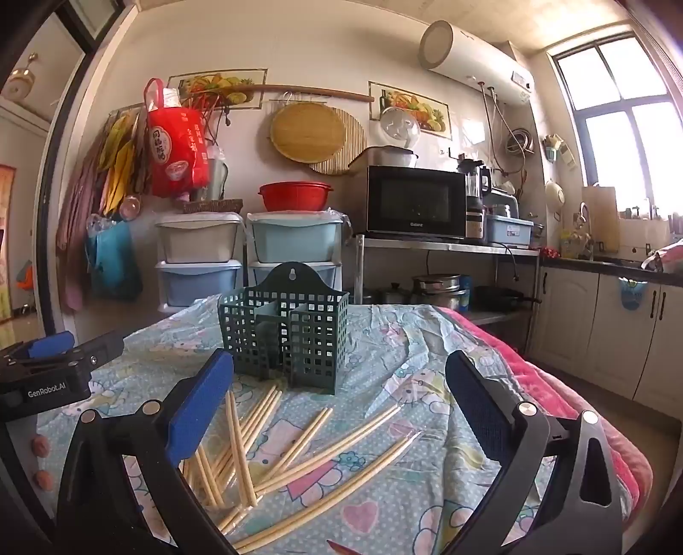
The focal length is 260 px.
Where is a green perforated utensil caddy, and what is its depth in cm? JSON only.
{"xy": [285, 324], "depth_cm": 32.3}
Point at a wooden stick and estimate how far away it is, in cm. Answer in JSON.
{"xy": [342, 492], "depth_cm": 15.3}
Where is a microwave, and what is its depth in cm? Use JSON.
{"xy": [387, 199], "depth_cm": 92.3}
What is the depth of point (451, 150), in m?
1.406
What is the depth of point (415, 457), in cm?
19.1
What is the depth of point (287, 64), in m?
1.074
